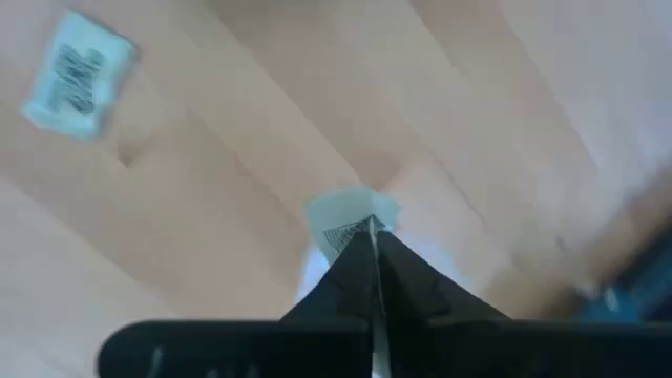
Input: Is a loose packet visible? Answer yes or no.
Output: yes
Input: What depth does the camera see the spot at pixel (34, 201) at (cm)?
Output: approx. 18.4 centimeters
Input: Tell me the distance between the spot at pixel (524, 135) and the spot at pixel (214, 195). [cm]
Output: approx. 20.7 centimeters
